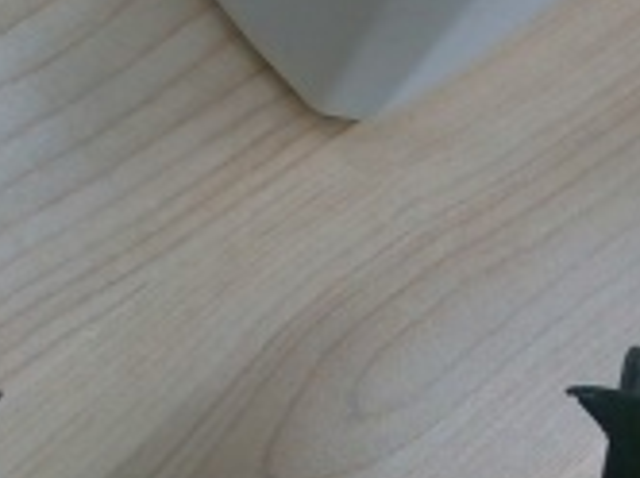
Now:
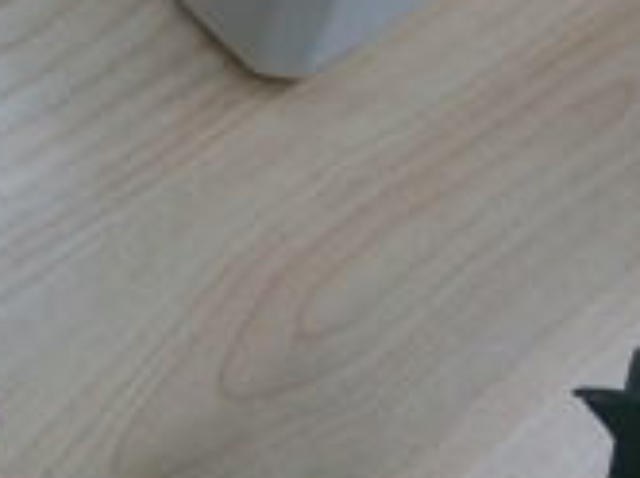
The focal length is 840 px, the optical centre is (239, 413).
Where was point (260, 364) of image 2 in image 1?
[309, 445]
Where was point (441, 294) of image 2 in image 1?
[512, 369]
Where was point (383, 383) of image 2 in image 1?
[445, 468]
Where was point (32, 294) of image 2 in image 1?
[56, 361]
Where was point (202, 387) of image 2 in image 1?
[244, 470]
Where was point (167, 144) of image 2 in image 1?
[212, 189]
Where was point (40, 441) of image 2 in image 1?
out of view
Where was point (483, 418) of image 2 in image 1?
out of view
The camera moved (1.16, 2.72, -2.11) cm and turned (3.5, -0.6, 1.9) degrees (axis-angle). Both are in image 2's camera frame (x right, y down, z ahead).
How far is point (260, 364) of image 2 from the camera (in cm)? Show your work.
Same point in image 1: (309, 445)
Lens distortion: small
Corrected for the turn = (309, 445) rotated by (-3.5, 0.6, -1.9) degrees = (320, 494)
Parallax in y = 494 - 364 = 130 px
Pixels from centre = 494 - 413 = 81 px
Depth = (focal length * move down - pixels from centre * move ahead) / parallax = (840 * 2.72 - 81 * (-2.11)) / 130 = (2284.8 - (-170.91)) / 130 = 2455.71 / 130 = 18.9 cm
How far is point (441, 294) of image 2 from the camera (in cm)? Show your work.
Same point in image 1: (512, 369)
Lens distortion: small
Corrected for the turn = (512, 369) rotated by (-3.5, 0.6, -1.9) degrees = (521, 411)
Parallax in y = 411 - 294 = 117 px
Pixels from centre = 411 - 413 = -2 px
Depth = (focal length * move down - pixels from centre * move ahead) / parallax = (840 * 2.72 - (-2) * (-2.11)) / 117 = (2284.8 - 4.22) / 117 = 2280.58 / 117 = 19.5 cm
